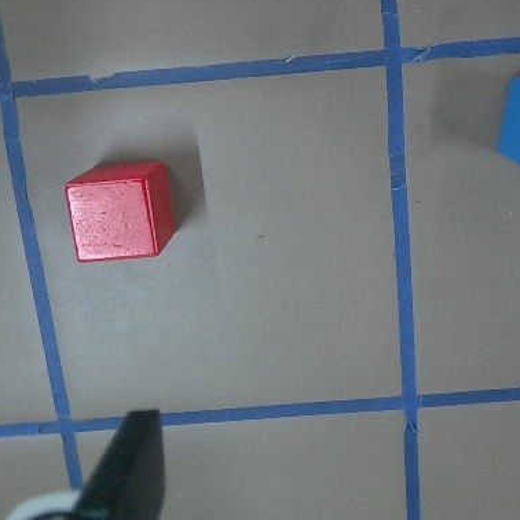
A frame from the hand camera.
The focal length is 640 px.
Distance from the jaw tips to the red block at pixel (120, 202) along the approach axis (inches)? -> 8.3 inches in the pointing direction.
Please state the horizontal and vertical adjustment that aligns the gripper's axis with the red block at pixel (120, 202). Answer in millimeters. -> Move the gripper 118 millimeters left and 27 millimeters up.
